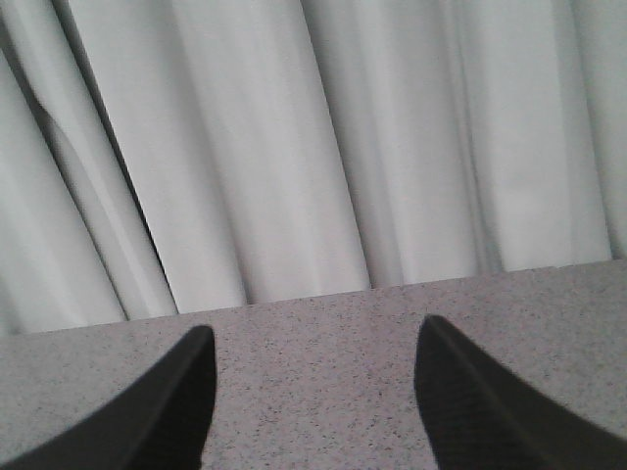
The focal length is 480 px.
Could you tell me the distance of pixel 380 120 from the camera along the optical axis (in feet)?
1.788

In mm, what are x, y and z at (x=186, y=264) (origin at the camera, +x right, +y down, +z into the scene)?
(-170, 52, 627)

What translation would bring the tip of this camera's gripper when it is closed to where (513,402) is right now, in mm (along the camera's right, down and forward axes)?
(30, -4, -41)

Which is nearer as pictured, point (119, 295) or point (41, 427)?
point (41, 427)

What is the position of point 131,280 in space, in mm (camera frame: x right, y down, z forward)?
(-251, 75, 652)

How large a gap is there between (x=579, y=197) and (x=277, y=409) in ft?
1.313

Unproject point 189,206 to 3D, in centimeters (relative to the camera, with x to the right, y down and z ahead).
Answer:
(-15.8, -2.3, 59.3)

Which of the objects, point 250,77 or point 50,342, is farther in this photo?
point 50,342

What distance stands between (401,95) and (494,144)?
0.120 m

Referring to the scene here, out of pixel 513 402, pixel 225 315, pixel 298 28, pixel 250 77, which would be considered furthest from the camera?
pixel 225 315

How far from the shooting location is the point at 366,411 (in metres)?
0.427

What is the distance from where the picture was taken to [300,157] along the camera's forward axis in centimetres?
56.1

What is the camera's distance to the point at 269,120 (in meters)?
0.560

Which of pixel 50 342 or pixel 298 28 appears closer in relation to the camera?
pixel 298 28

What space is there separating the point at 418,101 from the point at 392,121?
0.117 feet

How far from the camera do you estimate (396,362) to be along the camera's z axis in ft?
1.570

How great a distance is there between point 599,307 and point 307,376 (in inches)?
12.11

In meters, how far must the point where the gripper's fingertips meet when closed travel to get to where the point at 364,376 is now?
0.374

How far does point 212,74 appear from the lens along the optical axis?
1.839ft

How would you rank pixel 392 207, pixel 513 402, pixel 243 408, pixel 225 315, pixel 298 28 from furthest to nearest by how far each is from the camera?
pixel 225 315
pixel 392 207
pixel 298 28
pixel 243 408
pixel 513 402

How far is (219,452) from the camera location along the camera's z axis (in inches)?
16.37

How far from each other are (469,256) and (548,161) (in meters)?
0.141

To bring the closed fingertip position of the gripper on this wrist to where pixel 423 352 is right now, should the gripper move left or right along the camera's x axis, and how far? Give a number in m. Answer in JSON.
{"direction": "right", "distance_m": 0.023}

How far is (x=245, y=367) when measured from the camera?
0.518 m

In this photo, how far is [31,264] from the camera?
65.3 centimetres

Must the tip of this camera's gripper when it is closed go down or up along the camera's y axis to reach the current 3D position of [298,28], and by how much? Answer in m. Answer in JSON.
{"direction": "up", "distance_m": 0.240}

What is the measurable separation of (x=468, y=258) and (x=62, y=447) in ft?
1.875
